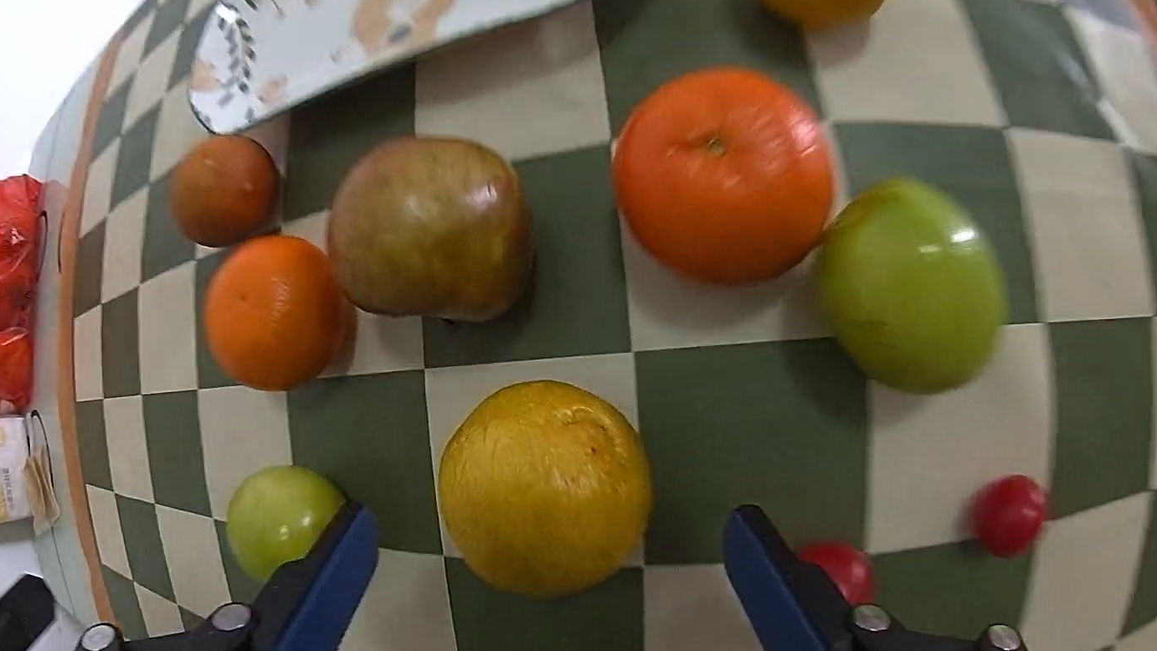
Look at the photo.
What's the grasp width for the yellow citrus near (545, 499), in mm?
58
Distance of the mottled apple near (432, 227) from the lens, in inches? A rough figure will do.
5
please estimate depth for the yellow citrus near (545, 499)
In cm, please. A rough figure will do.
12
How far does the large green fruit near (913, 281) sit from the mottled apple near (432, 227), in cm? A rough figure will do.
12
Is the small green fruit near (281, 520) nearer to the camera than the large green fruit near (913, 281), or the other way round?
large green fruit
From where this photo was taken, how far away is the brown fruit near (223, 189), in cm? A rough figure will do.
18
